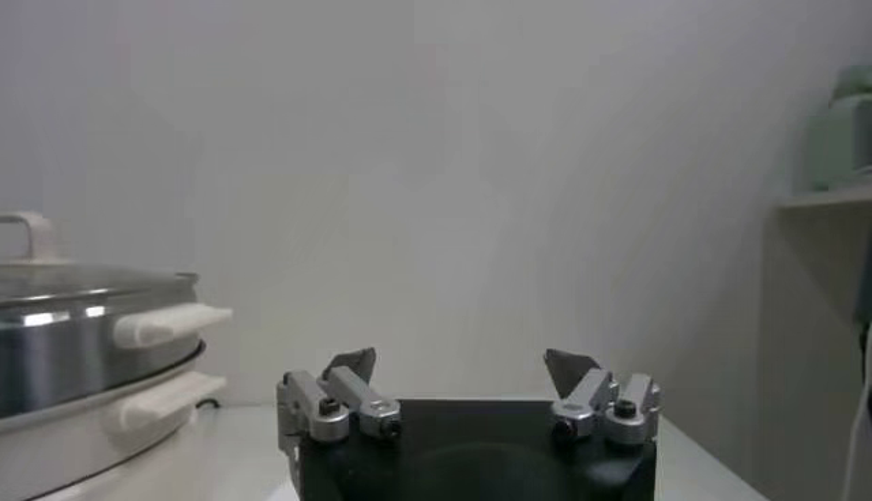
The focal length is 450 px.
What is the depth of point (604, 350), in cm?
71.2
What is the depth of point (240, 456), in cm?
53.0
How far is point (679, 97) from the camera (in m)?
0.688
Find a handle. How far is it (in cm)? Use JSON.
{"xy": [146, 330], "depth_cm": 32.5}
